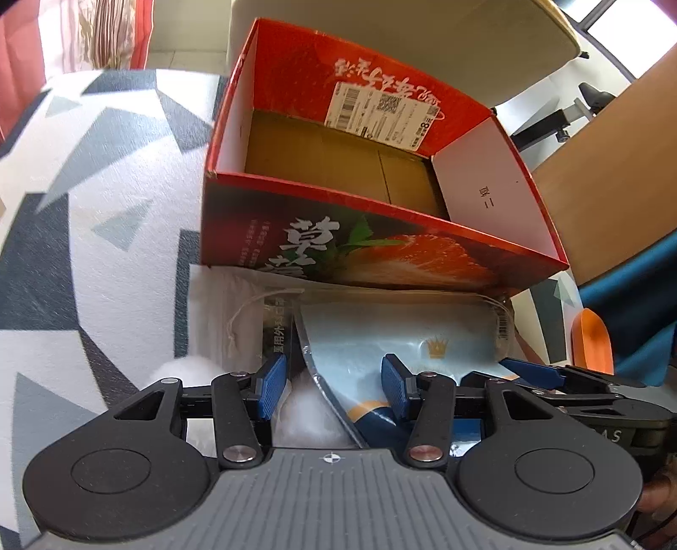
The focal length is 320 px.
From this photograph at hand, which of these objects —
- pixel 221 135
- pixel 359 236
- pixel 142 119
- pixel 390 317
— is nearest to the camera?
pixel 221 135

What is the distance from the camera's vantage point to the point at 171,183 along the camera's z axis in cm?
25.5

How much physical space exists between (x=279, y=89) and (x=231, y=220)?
0.225 meters

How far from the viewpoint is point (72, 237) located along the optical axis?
19.6cm

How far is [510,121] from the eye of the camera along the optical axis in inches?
38.89

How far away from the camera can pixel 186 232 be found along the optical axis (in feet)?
0.801

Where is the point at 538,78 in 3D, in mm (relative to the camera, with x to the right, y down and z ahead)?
(313, -321, 335)

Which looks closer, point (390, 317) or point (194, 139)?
point (390, 317)

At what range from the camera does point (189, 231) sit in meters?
0.245

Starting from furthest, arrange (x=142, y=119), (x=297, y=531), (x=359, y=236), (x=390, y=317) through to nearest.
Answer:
(x=142, y=119), (x=390, y=317), (x=359, y=236), (x=297, y=531)

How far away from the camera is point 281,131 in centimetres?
32.0

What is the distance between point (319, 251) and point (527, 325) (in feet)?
1.119

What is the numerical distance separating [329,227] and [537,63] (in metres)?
0.425

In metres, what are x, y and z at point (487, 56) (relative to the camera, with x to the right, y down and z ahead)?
(0.199, -0.302, 0.300)

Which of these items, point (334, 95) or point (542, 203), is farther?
point (334, 95)

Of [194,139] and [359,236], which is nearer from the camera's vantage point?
[359,236]

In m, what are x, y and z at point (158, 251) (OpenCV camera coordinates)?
(-0.144, -0.027, 0.227)

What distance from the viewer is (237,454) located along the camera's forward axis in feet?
0.192

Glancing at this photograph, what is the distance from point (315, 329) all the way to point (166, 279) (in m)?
0.130

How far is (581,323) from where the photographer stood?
1.313 ft

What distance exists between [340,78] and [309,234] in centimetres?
22.4

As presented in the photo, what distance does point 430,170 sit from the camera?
40.1cm

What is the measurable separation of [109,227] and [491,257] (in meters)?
0.307
